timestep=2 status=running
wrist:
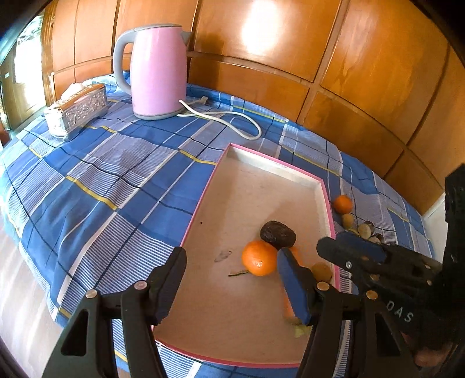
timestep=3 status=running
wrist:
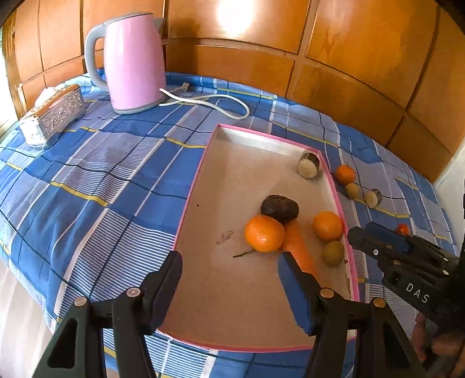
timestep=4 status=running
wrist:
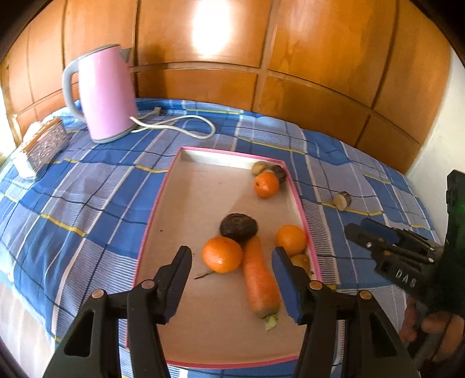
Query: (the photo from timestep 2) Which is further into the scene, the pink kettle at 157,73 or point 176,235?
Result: The pink kettle at 157,73
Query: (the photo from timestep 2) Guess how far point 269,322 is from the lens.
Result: 15.6 cm
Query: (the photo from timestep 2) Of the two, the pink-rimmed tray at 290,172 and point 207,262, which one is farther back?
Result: The pink-rimmed tray at 290,172
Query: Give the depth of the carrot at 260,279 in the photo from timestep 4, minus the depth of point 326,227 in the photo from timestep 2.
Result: -8.3 cm
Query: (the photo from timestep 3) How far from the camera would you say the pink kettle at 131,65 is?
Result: 29.4 cm
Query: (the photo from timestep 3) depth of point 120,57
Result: 27.2 cm
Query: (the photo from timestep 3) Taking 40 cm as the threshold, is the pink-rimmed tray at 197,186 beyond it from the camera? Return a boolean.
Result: False
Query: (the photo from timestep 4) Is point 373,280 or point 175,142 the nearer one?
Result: Point 373,280
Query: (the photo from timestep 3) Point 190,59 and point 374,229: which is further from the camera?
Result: Point 190,59
